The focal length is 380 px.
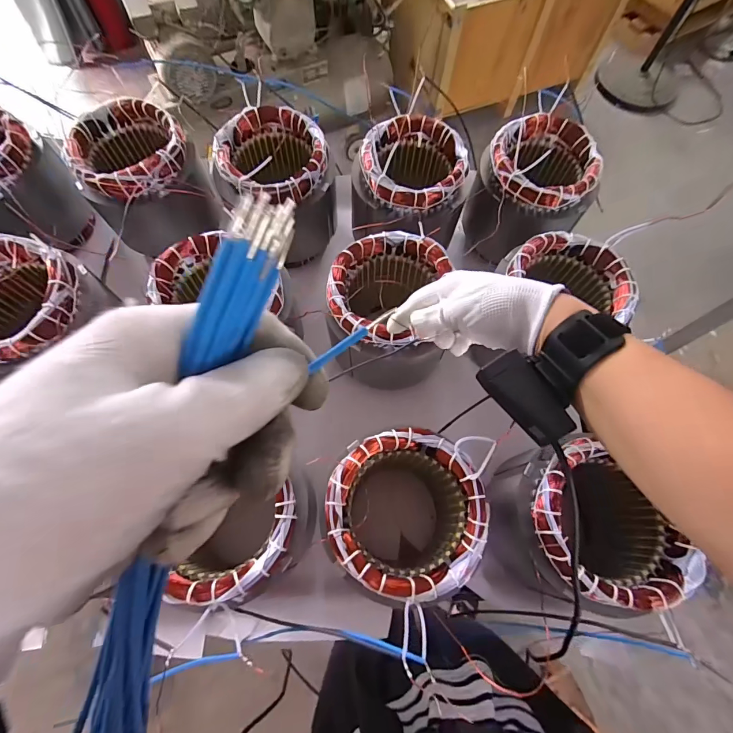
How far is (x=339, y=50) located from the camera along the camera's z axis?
1451 millimetres

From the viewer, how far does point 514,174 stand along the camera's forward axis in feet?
1.545

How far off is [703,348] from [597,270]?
121.3 cm

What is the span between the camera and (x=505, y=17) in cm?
149.2

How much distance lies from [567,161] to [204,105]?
1340mm

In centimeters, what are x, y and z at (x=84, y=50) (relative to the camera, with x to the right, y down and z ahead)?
(-145.8, -163.4, 198.5)

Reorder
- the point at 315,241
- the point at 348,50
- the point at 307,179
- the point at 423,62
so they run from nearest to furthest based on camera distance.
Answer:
the point at 307,179 → the point at 315,241 → the point at 348,50 → the point at 423,62

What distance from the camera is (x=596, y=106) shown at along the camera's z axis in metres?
2.154

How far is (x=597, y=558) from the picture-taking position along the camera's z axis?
1.492 feet

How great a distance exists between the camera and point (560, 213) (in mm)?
504

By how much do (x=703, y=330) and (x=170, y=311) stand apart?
145.8 cm

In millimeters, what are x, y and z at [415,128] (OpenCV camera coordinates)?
(66, -318, 512)

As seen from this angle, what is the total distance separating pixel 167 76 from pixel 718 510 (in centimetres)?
164.2

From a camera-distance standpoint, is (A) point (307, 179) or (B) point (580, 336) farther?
(A) point (307, 179)

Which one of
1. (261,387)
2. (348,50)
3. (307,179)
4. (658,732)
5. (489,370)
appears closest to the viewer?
(261,387)

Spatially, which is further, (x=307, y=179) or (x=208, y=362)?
(x=307, y=179)

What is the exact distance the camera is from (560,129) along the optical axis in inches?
20.23

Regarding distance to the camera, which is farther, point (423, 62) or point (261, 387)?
point (423, 62)

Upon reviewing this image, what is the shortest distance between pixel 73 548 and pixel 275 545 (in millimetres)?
255

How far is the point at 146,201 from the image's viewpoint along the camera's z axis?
0.499 meters

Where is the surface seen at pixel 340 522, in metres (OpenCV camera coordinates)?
(-0.022, 0.131, 0.325)

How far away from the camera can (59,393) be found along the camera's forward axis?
8.7 cm

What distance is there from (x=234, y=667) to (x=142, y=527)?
1.359m
